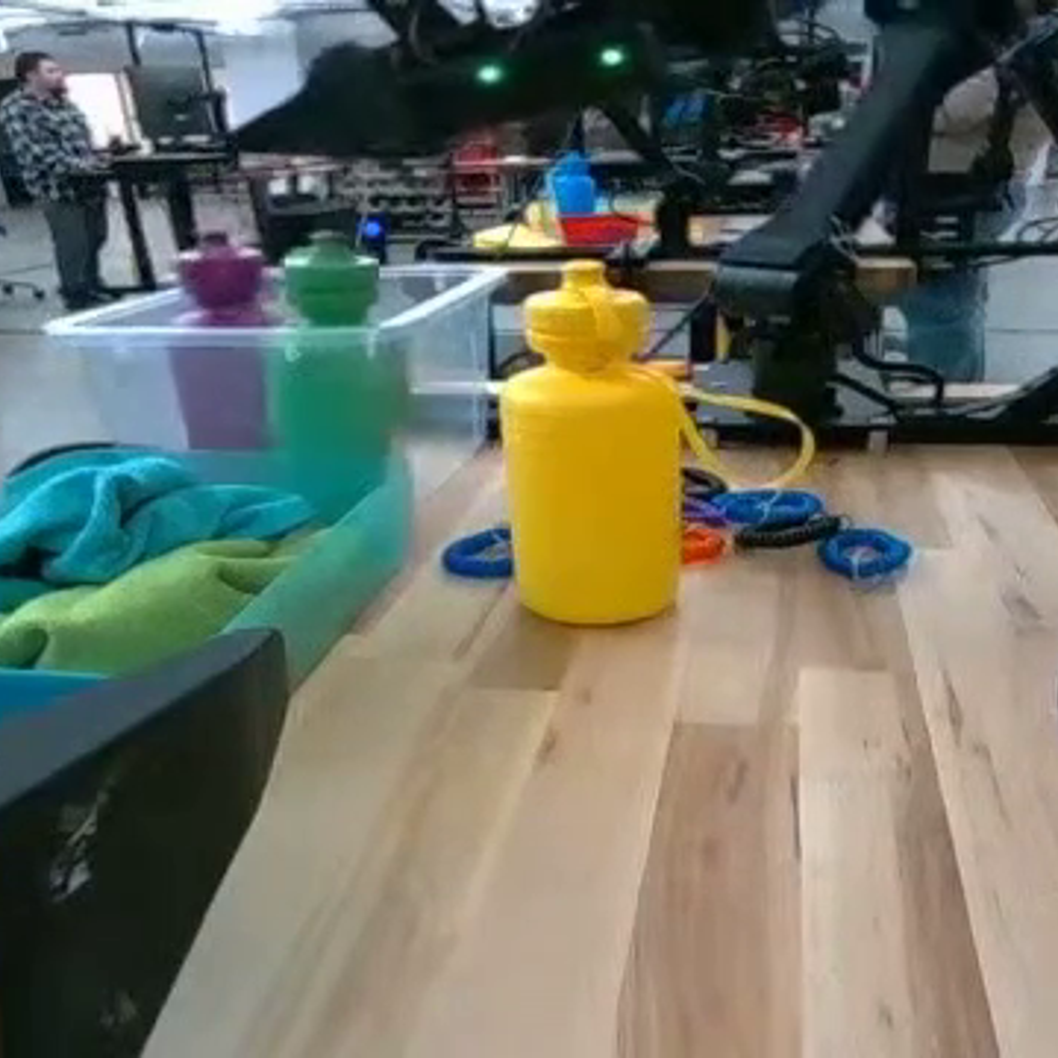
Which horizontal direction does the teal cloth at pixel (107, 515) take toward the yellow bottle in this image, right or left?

right

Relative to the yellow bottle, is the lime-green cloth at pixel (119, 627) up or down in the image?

down

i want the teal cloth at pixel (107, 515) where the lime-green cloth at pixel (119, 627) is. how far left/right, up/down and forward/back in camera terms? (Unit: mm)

right 30 mm, then down 47 mm, then back 51 mm

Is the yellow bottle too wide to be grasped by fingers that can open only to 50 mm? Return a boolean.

true

